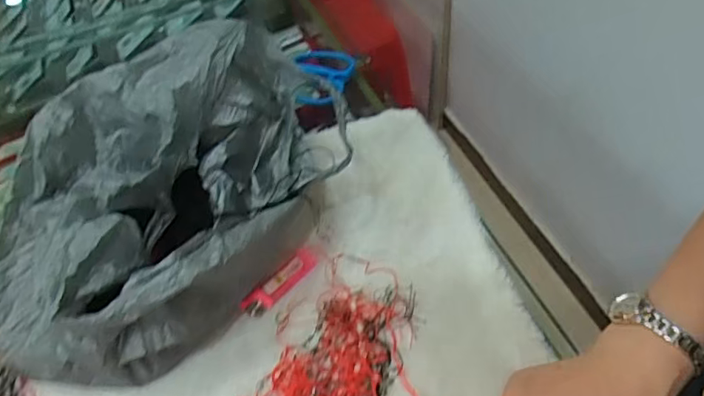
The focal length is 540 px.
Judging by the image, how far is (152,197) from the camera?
463 millimetres

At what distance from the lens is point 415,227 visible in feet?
1.72

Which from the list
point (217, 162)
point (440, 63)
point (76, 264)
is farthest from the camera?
point (440, 63)

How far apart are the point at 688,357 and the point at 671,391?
0.02 metres

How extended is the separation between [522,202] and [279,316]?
3.848 ft

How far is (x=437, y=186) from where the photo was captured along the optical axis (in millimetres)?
552

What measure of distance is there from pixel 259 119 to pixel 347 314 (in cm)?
21.0

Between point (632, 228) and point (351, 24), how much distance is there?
3.460ft

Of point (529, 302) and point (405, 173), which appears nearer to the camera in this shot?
point (529, 302)

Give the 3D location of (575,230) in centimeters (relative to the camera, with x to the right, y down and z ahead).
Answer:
(58.2, 8.5, 138.7)

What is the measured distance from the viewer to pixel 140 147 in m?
0.50

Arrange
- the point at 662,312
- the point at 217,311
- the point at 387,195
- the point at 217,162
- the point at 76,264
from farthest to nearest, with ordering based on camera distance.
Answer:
the point at 387,195
the point at 217,162
the point at 217,311
the point at 76,264
the point at 662,312

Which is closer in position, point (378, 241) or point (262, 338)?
point (262, 338)

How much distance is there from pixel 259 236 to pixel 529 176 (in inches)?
46.07

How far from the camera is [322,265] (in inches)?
19.81

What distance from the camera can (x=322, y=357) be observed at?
0.45 meters

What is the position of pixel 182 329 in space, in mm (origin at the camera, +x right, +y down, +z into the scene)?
(-128, 99, 415)

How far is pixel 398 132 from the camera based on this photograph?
61.3 centimetres

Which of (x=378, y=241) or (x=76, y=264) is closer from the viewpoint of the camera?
(x=76, y=264)

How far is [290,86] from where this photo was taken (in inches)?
20.43

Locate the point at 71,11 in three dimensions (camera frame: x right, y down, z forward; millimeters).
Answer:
(-497, -331, 968)

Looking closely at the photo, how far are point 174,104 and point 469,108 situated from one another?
1.21 metres

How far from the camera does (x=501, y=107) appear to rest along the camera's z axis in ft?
4.60
